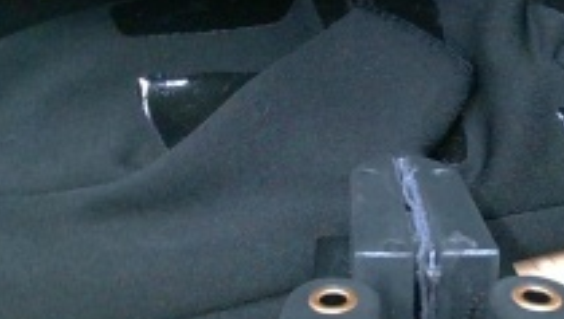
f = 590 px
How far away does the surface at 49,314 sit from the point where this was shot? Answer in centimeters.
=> about 12.6 cm
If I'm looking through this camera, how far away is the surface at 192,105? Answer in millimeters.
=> about 153 mm
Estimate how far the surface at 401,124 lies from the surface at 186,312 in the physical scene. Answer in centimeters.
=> about 6.3 cm
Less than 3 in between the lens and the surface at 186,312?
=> nope
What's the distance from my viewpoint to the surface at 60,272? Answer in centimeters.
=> about 12.9 cm
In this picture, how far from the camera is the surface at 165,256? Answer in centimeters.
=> about 12.7 cm
